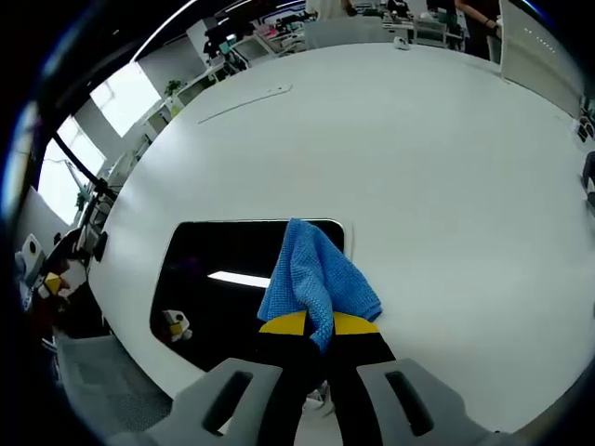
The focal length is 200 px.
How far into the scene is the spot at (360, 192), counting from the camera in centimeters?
17.6

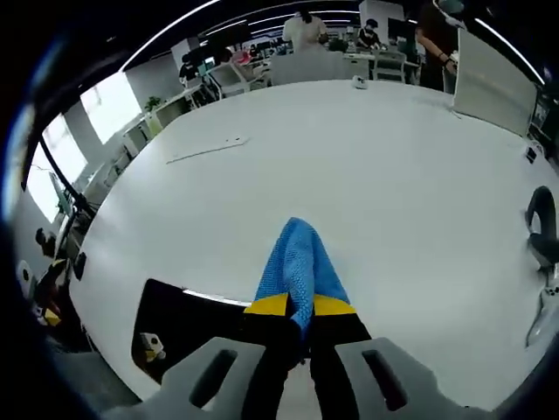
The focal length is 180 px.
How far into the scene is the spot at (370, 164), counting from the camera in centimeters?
28.6

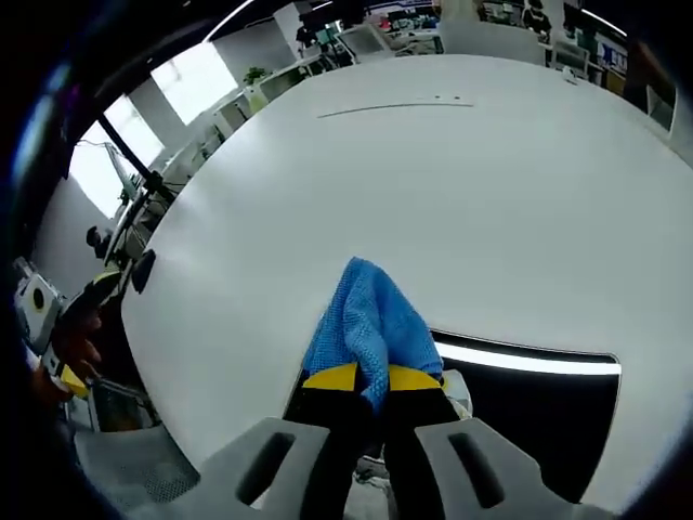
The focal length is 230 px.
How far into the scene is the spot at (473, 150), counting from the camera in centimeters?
20.5

